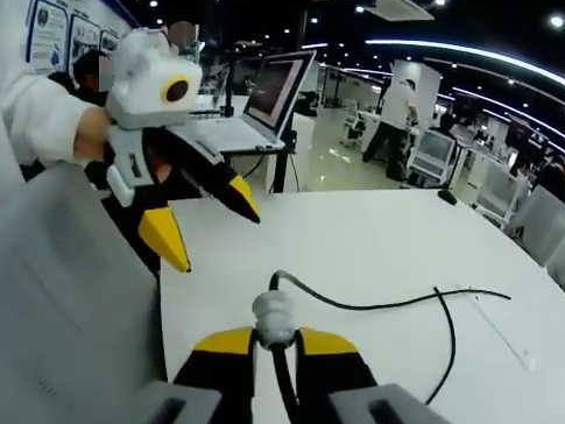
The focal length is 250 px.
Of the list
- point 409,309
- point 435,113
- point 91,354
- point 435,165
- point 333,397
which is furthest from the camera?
point 435,113

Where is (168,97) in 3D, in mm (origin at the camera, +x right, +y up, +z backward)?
(-95, 97, -174)

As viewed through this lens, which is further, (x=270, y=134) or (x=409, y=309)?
(x=270, y=134)

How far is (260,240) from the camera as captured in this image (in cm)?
49.4

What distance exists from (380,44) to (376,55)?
13.71 inches

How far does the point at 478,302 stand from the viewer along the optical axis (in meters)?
0.39

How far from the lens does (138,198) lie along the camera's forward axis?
16.2 cm

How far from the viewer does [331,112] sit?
541.9cm

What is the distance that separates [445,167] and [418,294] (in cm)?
249.6

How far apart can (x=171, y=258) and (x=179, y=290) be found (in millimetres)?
213

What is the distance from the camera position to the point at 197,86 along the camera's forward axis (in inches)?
7.68

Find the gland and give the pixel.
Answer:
(272,315)

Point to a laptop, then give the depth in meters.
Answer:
(280, 85), 0.597 meters

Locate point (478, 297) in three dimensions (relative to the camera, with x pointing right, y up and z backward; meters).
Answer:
(0.446, -0.189, -0.400)

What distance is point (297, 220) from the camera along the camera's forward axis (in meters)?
0.58

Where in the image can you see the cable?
[372, 308]

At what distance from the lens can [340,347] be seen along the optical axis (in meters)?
0.08

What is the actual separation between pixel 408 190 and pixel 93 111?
3.271 ft

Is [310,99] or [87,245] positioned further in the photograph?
[310,99]

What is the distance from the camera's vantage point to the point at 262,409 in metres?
0.21
